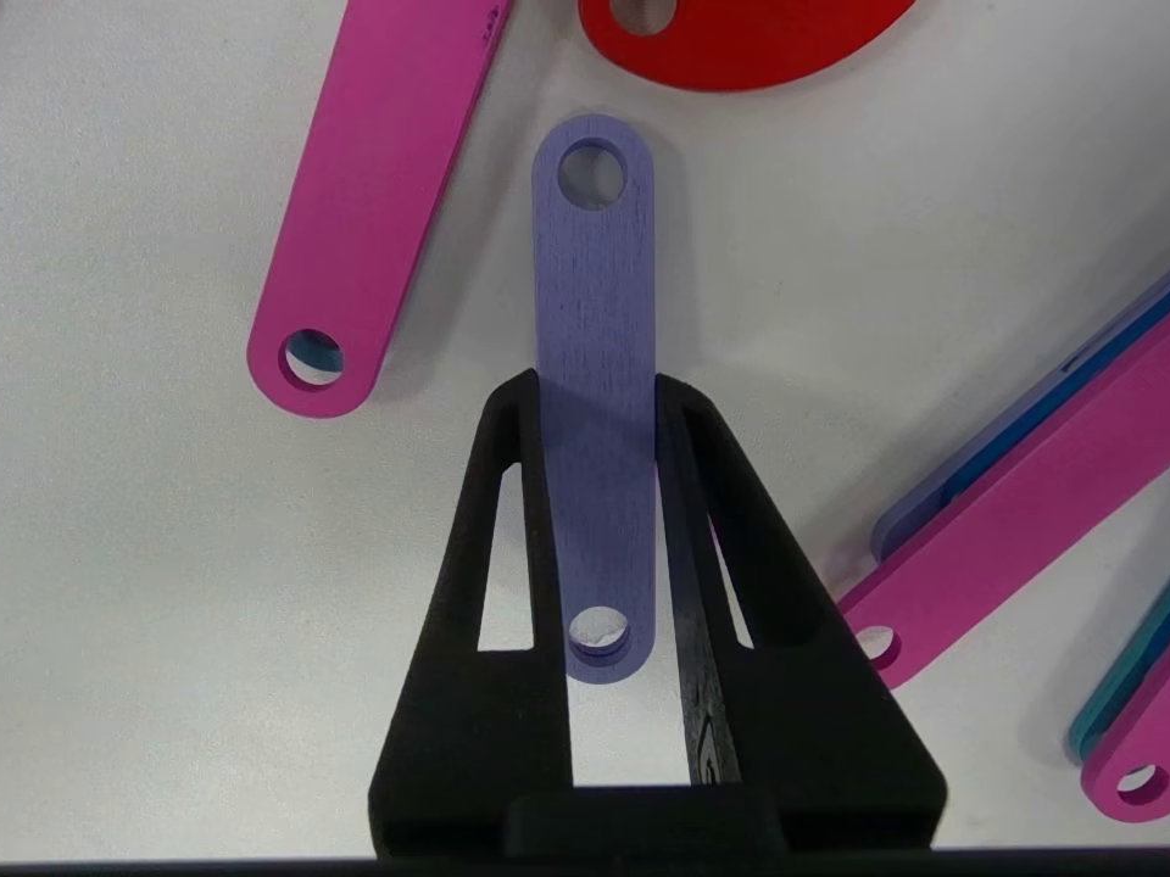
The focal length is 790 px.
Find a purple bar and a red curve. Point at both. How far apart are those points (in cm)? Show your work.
Purple bar: at (592, 316), depth ≈ 11.4 cm
Red curve: at (746, 35), depth ≈ 11.0 cm
Offset across the image ≈ 4.5 cm
Depth offset = 11.4 − 11.0 = 0.4 cm
Distance = √(offset across the image² + depth offset²) = √(4.5² + 0.4²) = 4.5 cm
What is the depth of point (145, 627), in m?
0.144
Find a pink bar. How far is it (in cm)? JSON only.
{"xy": [379, 196], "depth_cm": 11.1}
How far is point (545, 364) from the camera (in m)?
0.116
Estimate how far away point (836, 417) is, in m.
0.135
